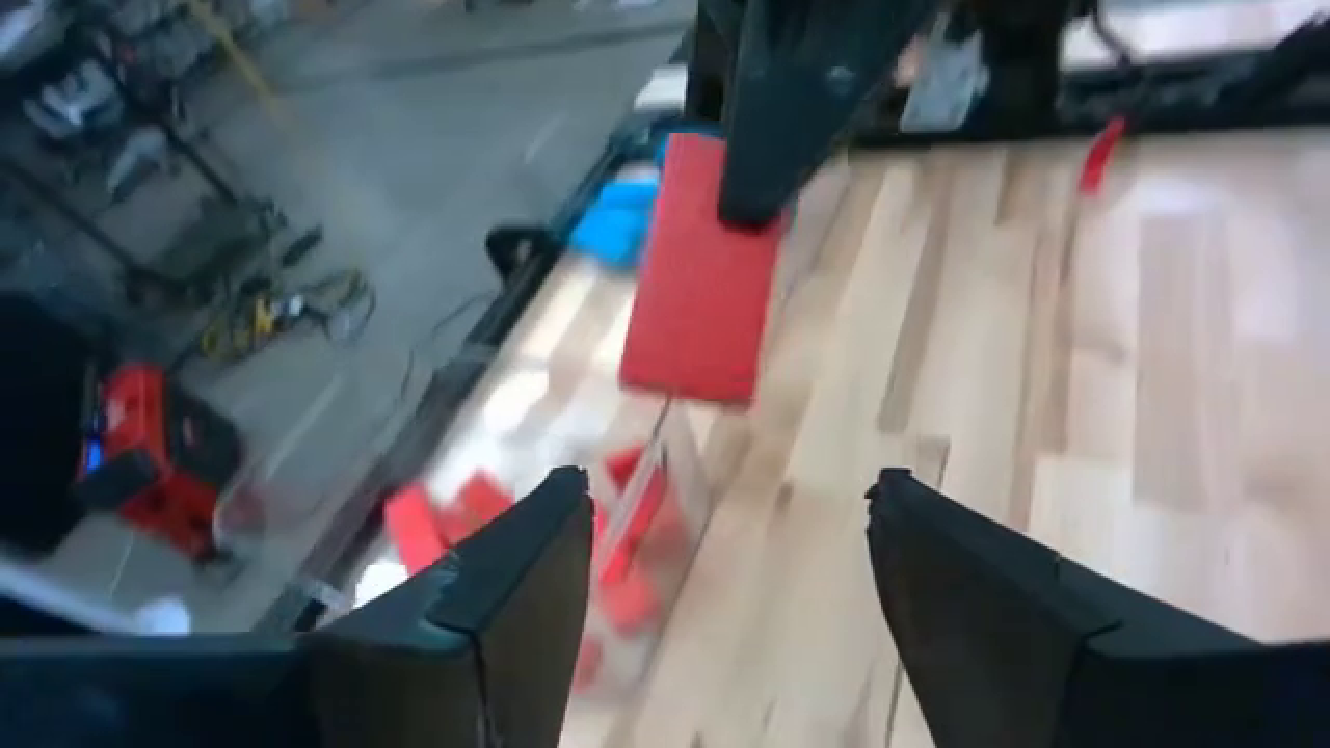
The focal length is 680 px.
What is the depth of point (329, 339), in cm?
232.9
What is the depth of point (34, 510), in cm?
199.3
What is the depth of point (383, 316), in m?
2.31
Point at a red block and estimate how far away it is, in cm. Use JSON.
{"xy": [709, 269], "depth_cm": 14.4}
